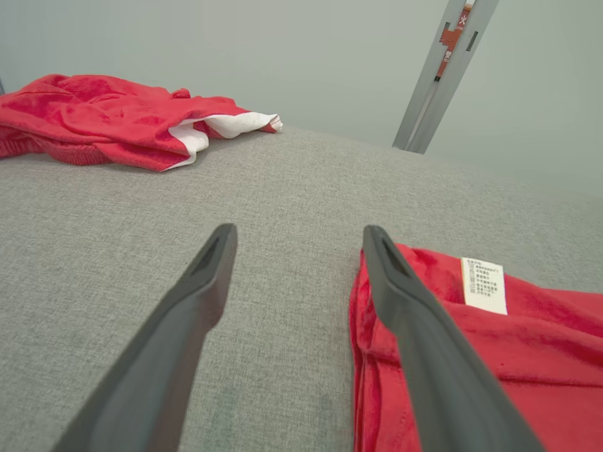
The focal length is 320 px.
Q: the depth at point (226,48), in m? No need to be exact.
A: About 0.63 m.
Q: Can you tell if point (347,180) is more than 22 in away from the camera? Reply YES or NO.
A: NO.
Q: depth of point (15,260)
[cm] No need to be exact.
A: About 19 cm.
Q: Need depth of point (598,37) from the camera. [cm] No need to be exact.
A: About 55 cm.
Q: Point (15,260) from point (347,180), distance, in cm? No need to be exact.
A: About 27 cm.
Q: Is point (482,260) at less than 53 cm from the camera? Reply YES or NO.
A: YES.
